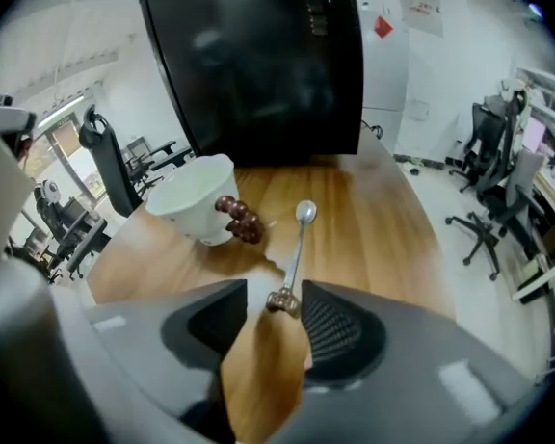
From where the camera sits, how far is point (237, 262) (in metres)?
0.163

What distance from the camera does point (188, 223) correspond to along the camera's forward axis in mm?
128

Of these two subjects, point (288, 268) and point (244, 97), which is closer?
point (288, 268)

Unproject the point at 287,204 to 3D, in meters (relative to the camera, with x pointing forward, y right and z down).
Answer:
(0.212, 0.015, -0.026)

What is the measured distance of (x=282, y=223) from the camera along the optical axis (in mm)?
190

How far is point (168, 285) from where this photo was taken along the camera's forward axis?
0.499 ft

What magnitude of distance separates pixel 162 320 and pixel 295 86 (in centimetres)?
28.8

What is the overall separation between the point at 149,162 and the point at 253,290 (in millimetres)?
2955

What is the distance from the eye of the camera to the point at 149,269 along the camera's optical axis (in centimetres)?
16.9

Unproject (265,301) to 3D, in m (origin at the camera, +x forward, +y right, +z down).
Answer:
(0.131, -0.011, 0.077)

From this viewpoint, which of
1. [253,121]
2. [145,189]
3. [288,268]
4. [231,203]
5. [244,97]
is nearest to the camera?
[231,203]

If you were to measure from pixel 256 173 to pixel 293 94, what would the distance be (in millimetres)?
158

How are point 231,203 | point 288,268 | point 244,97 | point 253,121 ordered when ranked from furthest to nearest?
point 253,121 → point 244,97 → point 288,268 → point 231,203

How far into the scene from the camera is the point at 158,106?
67.26 inches

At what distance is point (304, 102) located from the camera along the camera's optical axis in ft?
0.612

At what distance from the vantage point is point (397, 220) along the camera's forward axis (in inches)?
6.40

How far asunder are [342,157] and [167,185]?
12.53 inches

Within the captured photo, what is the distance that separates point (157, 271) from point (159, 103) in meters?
3.308

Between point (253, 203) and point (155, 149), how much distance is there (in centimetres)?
136.6

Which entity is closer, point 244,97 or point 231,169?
point 231,169

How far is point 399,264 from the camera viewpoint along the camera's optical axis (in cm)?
12.8

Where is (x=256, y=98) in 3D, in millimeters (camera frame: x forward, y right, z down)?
(194, -33, -206)
